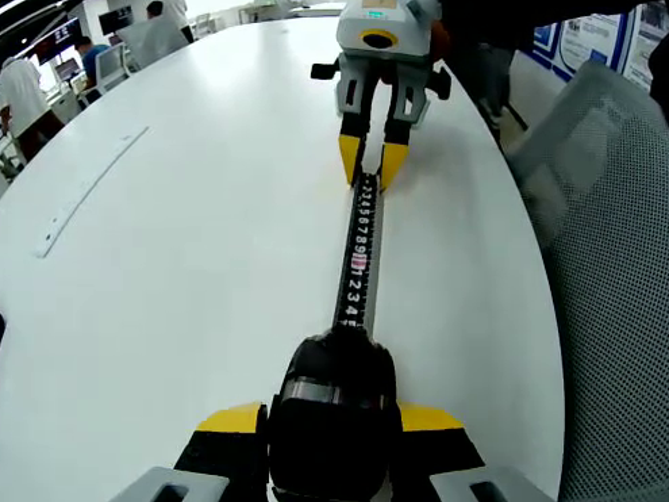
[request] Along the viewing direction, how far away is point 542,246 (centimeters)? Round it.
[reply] The camera is 26 cm from point 542,246.
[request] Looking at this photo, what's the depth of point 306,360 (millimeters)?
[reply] Maybe 96 mm.
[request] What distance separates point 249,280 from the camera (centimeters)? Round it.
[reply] The depth is 21 cm.
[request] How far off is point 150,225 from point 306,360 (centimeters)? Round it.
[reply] Looks like 25 cm.
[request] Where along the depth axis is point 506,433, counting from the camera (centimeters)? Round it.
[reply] 14 cm, roughly.
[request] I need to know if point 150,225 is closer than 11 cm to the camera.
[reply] No.
